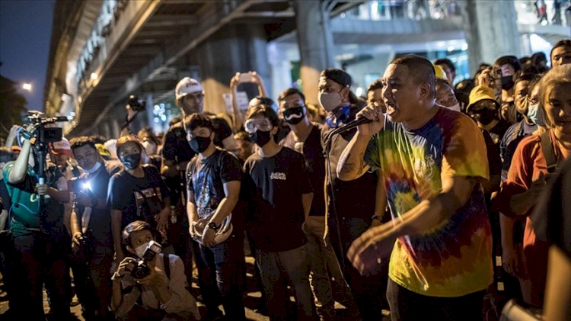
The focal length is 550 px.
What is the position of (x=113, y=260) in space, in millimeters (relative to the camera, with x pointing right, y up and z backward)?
(-1885, -1090, -5973)

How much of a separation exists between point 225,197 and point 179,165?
1.66 meters

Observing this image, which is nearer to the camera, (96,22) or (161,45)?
(161,45)

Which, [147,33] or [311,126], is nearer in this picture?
[311,126]

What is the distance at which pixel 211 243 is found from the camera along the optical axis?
5000 mm

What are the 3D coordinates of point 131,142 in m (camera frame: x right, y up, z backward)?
(-1.63, 0.19, -5.78)

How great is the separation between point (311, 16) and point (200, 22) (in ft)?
16.2

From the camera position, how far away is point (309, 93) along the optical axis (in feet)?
50.7

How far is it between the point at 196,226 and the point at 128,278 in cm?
77

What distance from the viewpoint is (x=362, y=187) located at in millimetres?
4547

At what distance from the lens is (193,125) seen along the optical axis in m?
5.19

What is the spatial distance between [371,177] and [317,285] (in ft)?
4.22

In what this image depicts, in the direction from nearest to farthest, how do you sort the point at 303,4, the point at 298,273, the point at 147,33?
1. the point at 298,273
2. the point at 303,4
3. the point at 147,33

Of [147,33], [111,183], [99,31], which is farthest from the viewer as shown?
[99,31]

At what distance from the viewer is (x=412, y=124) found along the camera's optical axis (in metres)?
2.83

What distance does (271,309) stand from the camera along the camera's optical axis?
4836 mm

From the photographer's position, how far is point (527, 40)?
68.8 ft

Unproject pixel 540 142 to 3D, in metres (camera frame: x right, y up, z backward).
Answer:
(1.42, 0.10, -3.04)

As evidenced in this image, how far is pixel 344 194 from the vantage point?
455 centimetres

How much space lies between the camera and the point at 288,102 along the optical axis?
5305mm

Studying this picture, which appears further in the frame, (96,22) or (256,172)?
(96,22)

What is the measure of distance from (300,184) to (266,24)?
1612 centimetres

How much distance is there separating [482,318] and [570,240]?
1.32 m
